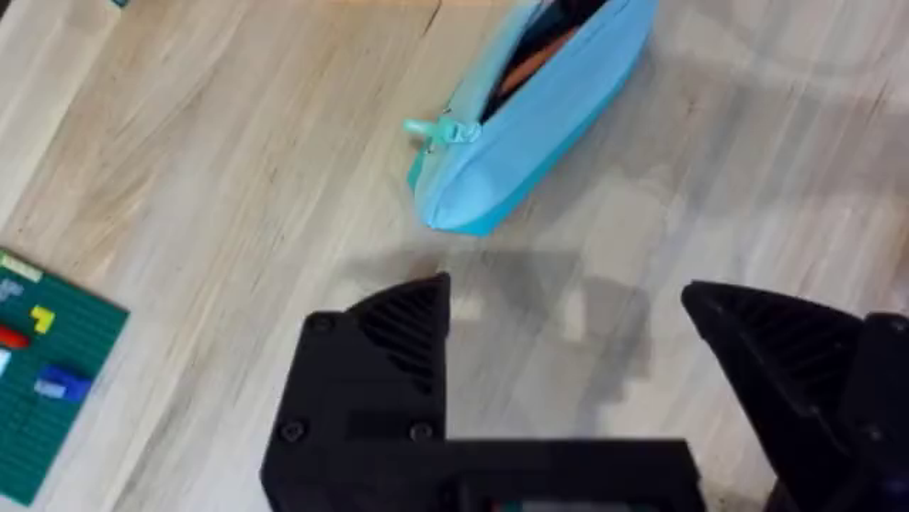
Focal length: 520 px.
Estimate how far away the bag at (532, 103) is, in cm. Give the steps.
Actual size ≈ 8.6 cm
Edges: (480, 54), (573, 142)
Size in pixels = √((573 - 480)² + (142 - 54)²) = 128 px
Depth = focal length × actual size / size in pixels = 520 × 8.6 / 128 = 34.9 cm
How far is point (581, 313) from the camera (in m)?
0.384
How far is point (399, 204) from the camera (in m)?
0.395
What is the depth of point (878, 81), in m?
0.402
